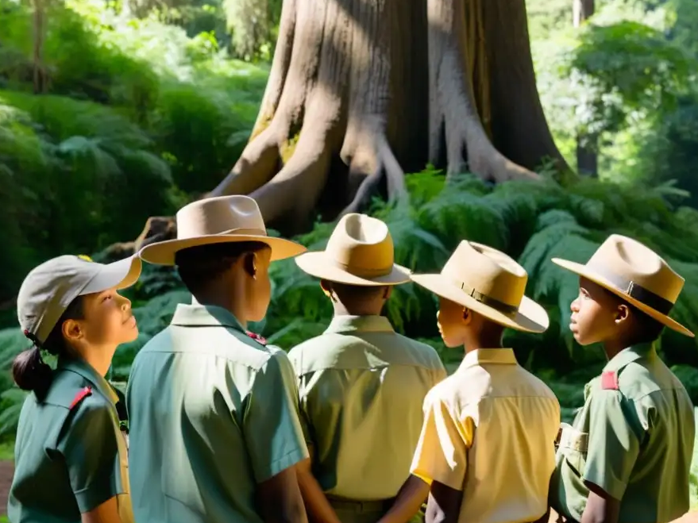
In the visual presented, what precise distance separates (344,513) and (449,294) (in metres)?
0.81

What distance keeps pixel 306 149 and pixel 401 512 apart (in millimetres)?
6798

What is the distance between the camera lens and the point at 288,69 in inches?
406

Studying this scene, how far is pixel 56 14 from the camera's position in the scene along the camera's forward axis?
562 inches

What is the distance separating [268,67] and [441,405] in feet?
52.2

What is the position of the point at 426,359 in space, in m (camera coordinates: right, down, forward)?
(0.27, 0.34, 3.33)

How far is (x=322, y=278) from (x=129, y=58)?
1190 cm

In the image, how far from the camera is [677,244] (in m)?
9.05

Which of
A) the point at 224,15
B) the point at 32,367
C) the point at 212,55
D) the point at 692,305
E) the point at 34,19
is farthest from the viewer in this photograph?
the point at 224,15

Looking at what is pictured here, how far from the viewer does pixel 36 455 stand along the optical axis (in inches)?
109

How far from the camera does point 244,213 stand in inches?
113

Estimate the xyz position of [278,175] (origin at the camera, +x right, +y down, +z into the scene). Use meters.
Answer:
(-0.69, -0.83, 9.42)

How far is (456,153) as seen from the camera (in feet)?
31.0

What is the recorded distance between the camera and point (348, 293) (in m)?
3.35

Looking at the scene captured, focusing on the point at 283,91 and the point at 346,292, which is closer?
the point at 346,292

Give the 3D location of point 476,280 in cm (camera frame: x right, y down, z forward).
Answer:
(42, 6, 317)

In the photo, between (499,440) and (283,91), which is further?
(283,91)

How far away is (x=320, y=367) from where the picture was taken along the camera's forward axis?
3.21 m

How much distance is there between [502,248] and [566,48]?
34.8 ft

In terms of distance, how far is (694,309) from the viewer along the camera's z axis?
25.7 ft

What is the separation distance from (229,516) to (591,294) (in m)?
1.49

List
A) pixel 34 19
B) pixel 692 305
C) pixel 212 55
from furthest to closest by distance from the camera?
pixel 212 55
pixel 34 19
pixel 692 305

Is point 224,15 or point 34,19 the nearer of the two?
point 34,19
